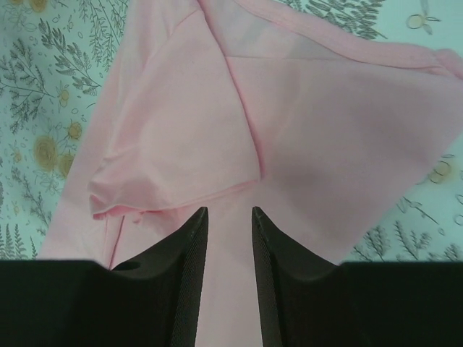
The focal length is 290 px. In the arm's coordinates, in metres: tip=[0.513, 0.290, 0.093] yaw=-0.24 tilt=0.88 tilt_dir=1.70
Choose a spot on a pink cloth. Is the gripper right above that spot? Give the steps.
Pink cloth: pixel (236, 105)
Where the gripper would land: (267, 196)
Gap right in the picture ≈ -0.023 m
Gap up in the picture ≈ 0.069 m
Picture right, in the arm's axes = (cos(yaw), sin(yaw)) = (cos(-0.24), sin(-0.24)) = (0.971, -0.238)
Picture up, in the arm's axes = (-sin(yaw), cos(yaw)) = (0.238, 0.971)
Move = gap right × picture right + gap up × picture up = -0.023 × (0.971, -0.238) + 0.069 × (0.238, 0.971) = (-0.006, 0.072) m
Target = tip + move = (0.513, 0.290) + (-0.006, 0.072) = (0.507, 0.362) m
Length of the move = √((-0.006)² + 0.072²) = 0.072 m
Lined up (within 0.02 m)? 0.072 ≥ 0.02, so no
